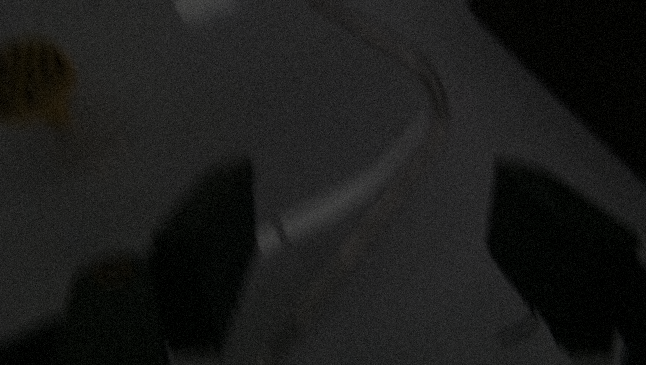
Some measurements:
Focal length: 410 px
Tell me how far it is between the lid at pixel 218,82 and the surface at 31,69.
Roughly 0.072 m in a straight line.
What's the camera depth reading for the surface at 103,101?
Close to 0.187 m.
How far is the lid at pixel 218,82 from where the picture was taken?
Roughly 0.192 m.
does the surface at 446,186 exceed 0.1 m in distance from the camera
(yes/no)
yes
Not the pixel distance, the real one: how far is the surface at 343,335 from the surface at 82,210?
About 0.113 m, straight-line.
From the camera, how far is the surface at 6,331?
It's 0.148 m away.
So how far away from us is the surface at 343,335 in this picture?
The depth is 0.149 m.
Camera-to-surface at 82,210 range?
The depth is 0.166 m.
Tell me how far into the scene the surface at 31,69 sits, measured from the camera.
About 0.142 m.
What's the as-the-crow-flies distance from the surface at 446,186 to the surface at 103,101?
Close to 0.156 m.
